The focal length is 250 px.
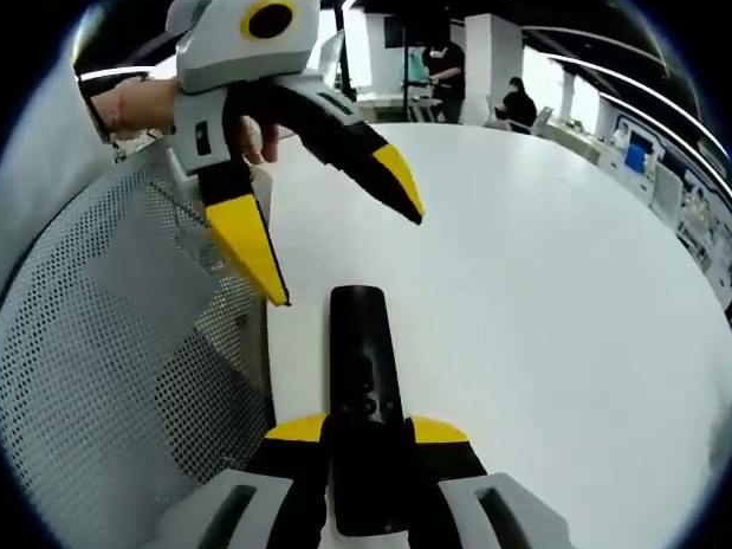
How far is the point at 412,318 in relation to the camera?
6.57 inches

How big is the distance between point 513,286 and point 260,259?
0.618ft

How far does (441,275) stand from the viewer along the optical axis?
0.641 ft

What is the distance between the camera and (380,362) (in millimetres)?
121

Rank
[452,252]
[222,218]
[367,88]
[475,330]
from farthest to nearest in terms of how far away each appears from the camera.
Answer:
[367,88]
[452,252]
[475,330]
[222,218]

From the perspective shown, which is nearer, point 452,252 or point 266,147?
point 266,147

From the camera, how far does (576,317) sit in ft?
0.506

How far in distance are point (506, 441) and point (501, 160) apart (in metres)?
0.517

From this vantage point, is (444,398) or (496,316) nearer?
(444,398)

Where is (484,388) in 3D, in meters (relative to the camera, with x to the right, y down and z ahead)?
(0.071, 0.067, 0.126)

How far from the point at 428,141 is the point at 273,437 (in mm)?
596

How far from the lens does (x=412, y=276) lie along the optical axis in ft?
0.641

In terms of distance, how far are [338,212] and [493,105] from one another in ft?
11.805

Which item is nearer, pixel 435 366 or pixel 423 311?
pixel 435 366

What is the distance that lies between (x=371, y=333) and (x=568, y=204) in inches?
16.10

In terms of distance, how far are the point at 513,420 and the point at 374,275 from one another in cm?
14.7

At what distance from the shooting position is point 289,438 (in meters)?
0.077

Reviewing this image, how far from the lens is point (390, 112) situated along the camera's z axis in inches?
76.31

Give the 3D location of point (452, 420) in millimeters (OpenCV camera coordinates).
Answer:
(48, 80, 115)

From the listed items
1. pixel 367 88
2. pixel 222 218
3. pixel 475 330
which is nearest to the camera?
pixel 222 218

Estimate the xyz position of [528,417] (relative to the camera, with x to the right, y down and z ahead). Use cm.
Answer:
(9.8, 8.3, 10.8)

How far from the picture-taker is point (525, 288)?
181 millimetres

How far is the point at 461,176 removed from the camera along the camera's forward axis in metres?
0.345
